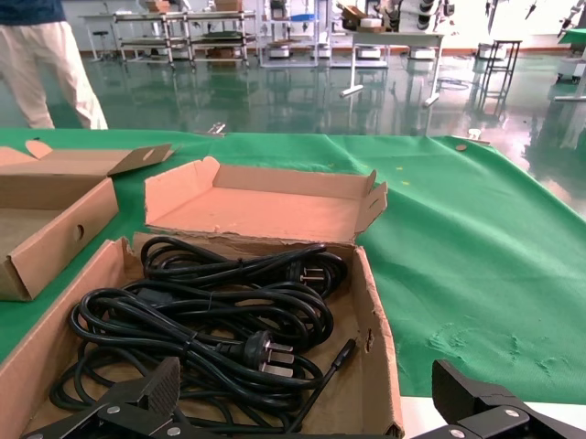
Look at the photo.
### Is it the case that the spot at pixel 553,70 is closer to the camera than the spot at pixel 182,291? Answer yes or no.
no

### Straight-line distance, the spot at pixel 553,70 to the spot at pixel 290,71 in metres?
Approximately 2.67 metres.

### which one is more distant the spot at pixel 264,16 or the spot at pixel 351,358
That would be the spot at pixel 264,16.

